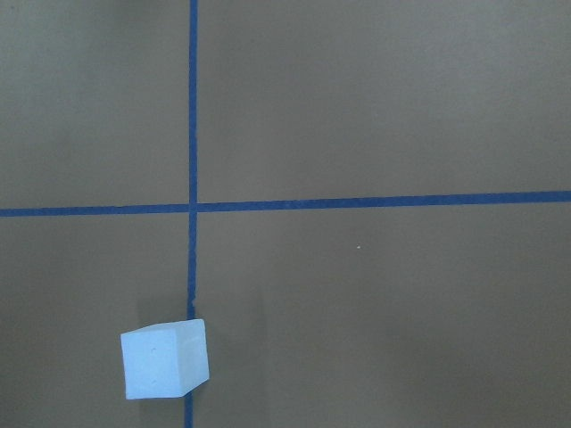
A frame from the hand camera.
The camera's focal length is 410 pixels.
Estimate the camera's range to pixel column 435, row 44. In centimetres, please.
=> 40.7 cm
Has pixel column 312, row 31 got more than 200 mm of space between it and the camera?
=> yes
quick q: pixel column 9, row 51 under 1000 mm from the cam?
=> yes
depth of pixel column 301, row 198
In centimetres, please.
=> 42.5 cm
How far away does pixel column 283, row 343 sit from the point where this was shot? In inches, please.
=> 16.3 in
